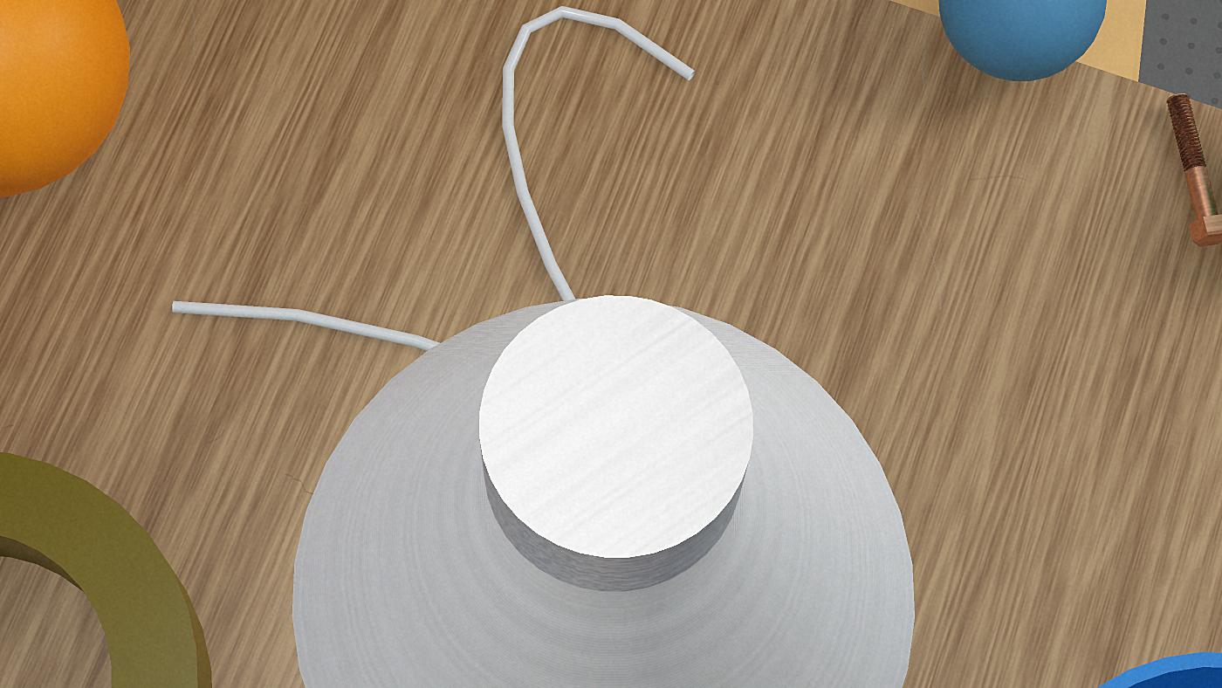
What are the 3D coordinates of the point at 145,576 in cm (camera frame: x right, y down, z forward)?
(-10.9, 5.4, 53.8)

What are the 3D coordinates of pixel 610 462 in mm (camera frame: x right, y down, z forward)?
(0, 13, 250)

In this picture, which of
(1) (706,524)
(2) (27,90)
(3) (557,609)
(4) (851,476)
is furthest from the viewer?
(2) (27,90)

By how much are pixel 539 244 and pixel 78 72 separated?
0.401 ft

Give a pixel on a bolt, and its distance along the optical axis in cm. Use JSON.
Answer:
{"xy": [1195, 173], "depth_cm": 59.5}

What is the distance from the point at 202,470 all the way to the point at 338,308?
0.053 meters

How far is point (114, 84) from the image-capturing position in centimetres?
56.6

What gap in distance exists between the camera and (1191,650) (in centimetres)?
56.1

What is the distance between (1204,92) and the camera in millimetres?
1398

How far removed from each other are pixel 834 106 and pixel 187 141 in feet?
0.557

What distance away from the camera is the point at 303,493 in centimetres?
57.0

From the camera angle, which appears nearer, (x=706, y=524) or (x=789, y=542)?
(x=706, y=524)

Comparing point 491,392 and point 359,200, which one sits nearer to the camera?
point 491,392

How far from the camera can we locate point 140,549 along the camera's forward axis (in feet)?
1.771

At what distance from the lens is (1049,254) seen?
1.952 feet

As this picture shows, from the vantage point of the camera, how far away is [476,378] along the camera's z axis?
0.993 ft

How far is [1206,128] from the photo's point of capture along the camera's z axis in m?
0.608

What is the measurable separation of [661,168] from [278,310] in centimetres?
10.6
